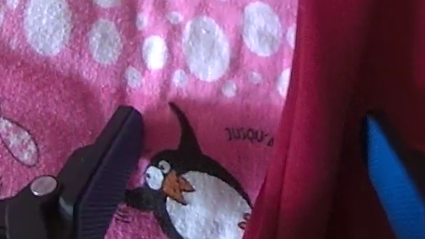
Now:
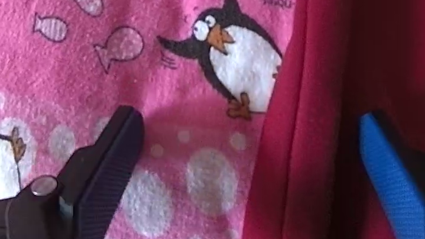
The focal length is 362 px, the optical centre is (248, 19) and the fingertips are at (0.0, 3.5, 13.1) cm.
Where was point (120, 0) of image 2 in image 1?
[59, 143]
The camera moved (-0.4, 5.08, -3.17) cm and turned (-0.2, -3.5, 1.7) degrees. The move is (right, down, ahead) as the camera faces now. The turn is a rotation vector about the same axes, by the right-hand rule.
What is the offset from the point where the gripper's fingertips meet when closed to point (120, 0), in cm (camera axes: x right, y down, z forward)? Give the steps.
In image 1: (59, 143)
Lens distortion: too large to triangulate
Estimated depth ≈ 13.9 cm
Right of the camera ≈ -5.1 cm
Down from the camera ≈ -0.8 cm
From the fingertips = (right, down, depth) - fingertips = (-5.1, -0.8, 13.9) - (0.0, 3.5, 13.1) = (-5.1, -4.3, 0.8) cm
Between the fingers? no
